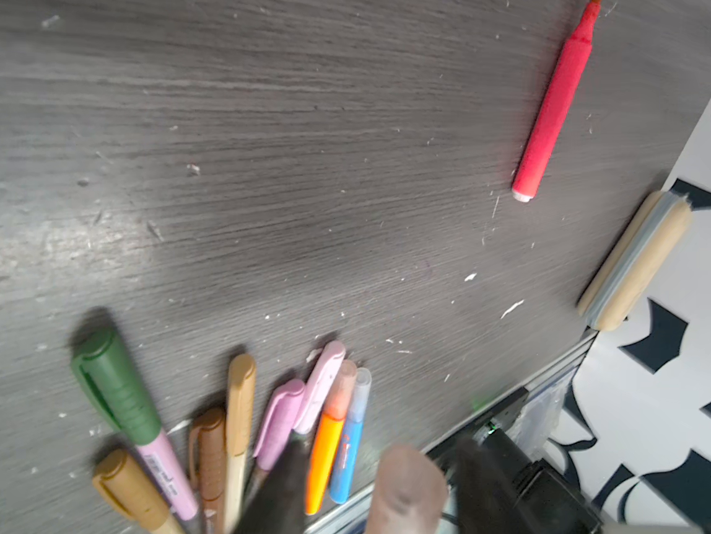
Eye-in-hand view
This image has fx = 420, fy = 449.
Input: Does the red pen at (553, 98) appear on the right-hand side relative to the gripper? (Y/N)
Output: Y.
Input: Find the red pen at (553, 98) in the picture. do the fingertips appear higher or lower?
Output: Lower.
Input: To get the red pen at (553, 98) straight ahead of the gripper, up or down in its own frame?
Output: Up.
